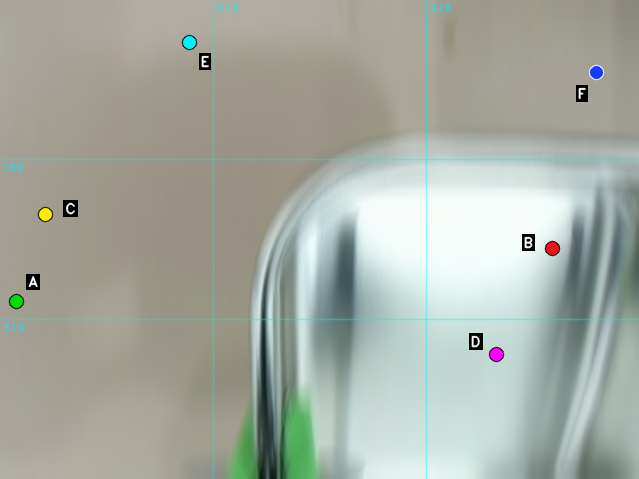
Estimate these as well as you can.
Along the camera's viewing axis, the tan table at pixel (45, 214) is 27.4 centimetres out.
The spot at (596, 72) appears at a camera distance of 31.4 centimetres.
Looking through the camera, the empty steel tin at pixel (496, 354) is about 21.6 centimetres away.
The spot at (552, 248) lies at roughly 20.8 centimetres from the camera.
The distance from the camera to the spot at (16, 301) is 28.4 centimetres.
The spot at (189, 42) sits 26.4 centimetres from the camera.
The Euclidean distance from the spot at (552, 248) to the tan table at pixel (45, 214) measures 24.4 centimetres.
